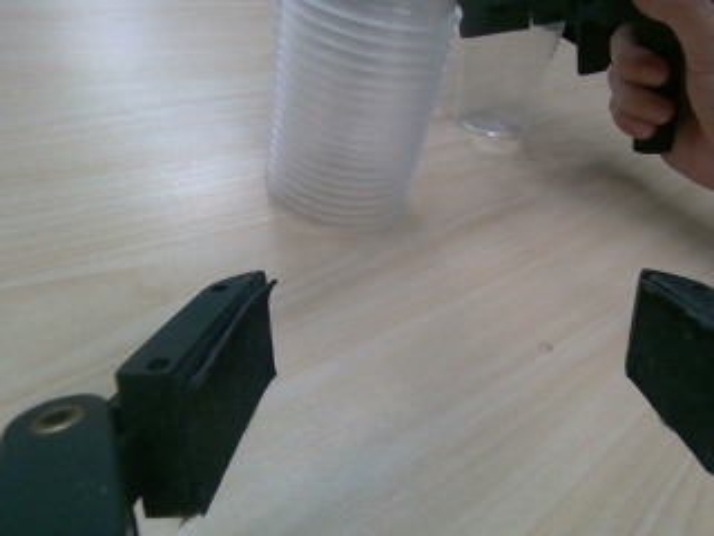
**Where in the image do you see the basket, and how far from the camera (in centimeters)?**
no basket visible

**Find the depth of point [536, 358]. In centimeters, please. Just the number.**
19.2

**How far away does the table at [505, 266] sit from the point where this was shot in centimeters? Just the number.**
22.9

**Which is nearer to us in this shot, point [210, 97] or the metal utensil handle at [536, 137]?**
not in frame

